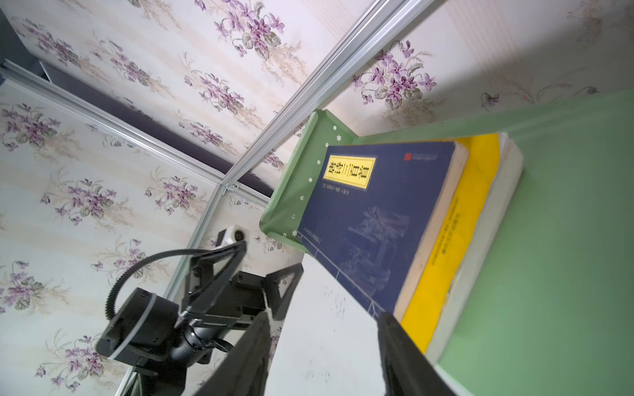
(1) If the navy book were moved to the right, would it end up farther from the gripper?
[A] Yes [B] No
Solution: A
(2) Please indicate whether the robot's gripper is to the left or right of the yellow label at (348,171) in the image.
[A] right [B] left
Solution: B
